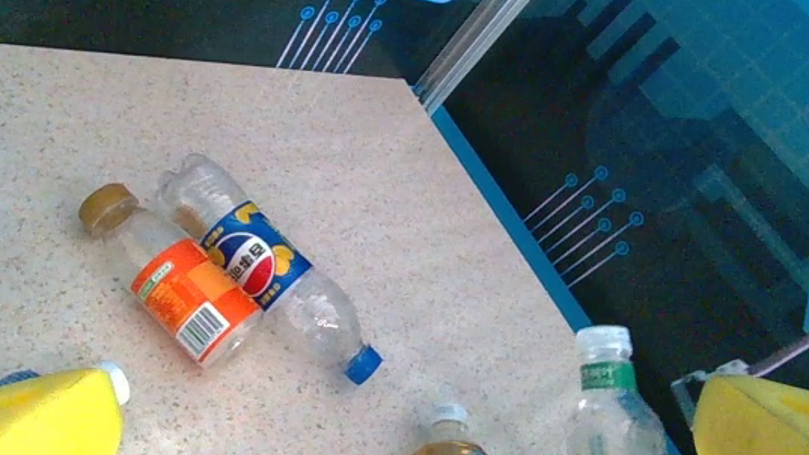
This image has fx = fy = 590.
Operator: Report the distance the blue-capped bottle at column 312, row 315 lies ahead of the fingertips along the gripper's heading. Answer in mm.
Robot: 296 mm along the approach axis.
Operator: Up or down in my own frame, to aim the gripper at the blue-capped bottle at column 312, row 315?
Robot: It's down.
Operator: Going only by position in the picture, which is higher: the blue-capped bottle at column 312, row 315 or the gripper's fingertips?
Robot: The blue-capped bottle at column 312, row 315 is higher in the picture.
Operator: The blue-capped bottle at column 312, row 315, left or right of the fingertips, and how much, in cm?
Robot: Close to 7.3 cm left.
